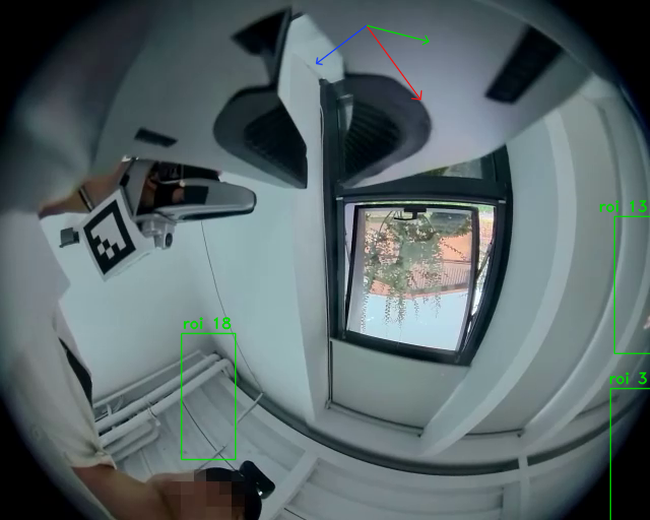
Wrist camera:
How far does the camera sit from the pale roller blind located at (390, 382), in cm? 66.8
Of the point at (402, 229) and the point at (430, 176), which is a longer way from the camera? point at (402, 229)
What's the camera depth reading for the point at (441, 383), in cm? 52.9
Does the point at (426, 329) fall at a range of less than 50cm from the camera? No
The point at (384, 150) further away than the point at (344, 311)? No
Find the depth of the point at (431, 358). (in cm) 59.7
